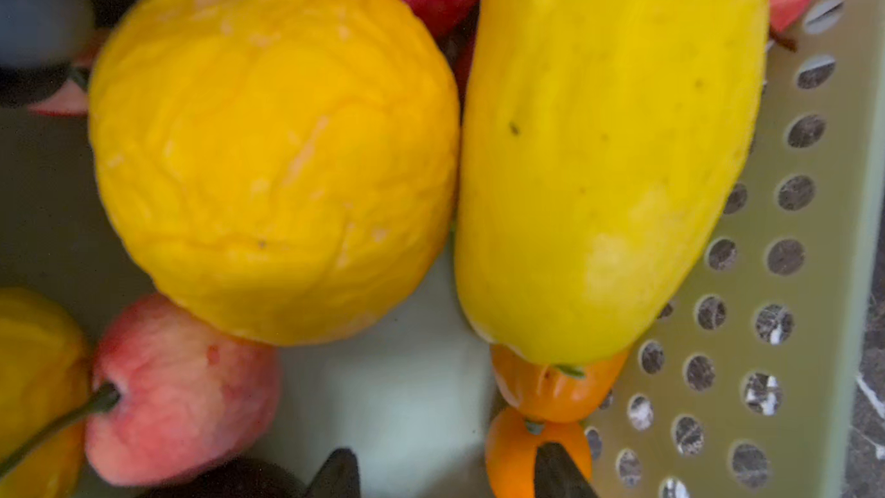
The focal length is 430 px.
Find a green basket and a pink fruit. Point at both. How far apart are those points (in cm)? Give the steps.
Green basket: pixel (720, 431), depth ≈ 10.3 cm
Pink fruit: pixel (198, 380), depth ≈ 8.9 cm
Gap across the image ≈ 11.8 cm
Depth gap = 10.3 − 8.9 = 1.4 cm
Total distance = √(gap across the image² + depth gap²) = √(11.8² + 1.4²) = 11.9 cm
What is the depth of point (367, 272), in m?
0.074
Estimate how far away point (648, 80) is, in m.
0.067
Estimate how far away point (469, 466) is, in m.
0.143
